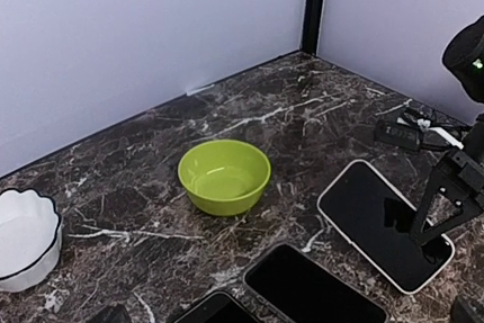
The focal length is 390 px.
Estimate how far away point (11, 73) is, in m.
0.456
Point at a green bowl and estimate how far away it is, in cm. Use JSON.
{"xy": [223, 176], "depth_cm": 50.7}
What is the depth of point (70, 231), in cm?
41.6
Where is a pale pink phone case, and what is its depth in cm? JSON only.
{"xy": [440, 260], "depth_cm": 36.5}
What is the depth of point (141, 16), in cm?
59.2
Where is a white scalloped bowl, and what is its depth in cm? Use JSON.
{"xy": [8, 238], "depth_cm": 37.8}
